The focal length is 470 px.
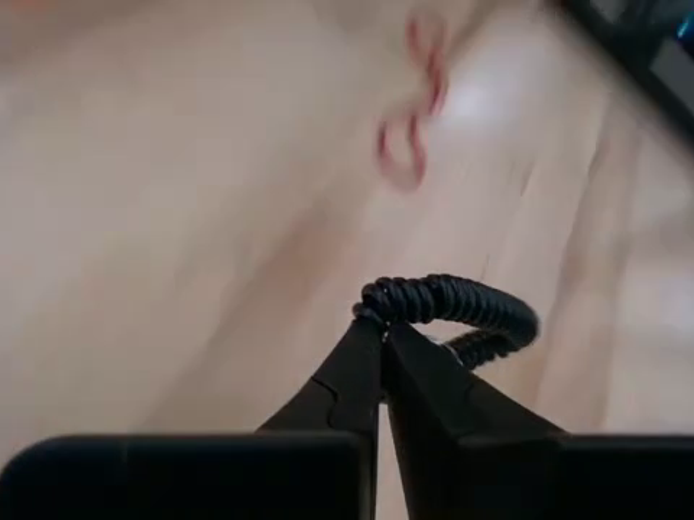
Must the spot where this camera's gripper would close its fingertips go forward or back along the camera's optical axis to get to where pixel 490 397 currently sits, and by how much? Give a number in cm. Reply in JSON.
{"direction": "back", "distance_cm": 4.1}

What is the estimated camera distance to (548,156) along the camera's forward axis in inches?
12.91

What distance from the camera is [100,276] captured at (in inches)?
5.80

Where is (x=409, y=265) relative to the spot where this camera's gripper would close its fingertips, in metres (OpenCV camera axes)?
(0.021, -0.018, 0.108)

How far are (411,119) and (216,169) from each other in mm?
126

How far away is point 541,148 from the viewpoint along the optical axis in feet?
1.07

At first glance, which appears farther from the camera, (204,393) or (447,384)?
(204,393)

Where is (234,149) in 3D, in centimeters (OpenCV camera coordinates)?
(-4.7, -4.6, 19.4)

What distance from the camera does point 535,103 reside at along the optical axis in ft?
1.15

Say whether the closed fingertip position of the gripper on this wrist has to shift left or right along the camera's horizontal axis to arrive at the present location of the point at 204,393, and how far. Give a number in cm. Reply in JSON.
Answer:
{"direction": "left", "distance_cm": 5.4}

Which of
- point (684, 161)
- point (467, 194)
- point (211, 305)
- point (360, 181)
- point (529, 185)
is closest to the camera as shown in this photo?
point (211, 305)

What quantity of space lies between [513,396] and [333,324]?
0.10 m

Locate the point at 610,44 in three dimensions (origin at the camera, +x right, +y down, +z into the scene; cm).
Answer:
(24.8, -20.3, 44.2)

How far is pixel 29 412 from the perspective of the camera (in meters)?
0.12

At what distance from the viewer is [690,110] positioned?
0.47 m

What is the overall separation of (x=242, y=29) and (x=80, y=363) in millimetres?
171

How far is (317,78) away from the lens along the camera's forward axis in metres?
0.24

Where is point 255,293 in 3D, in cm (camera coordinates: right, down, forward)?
(-3.4, 1.3, 17.2)

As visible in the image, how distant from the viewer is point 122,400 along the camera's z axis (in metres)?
0.14

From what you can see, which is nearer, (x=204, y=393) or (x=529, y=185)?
(x=204, y=393)

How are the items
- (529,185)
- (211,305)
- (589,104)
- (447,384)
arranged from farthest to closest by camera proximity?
(589,104), (529,185), (211,305), (447,384)

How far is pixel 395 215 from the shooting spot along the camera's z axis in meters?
0.23

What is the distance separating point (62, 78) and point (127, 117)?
0.03 metres

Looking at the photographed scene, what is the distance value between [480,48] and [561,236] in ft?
0.50

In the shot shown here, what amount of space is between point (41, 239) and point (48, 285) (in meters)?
0.02

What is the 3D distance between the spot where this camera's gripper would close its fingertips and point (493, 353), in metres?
0.04
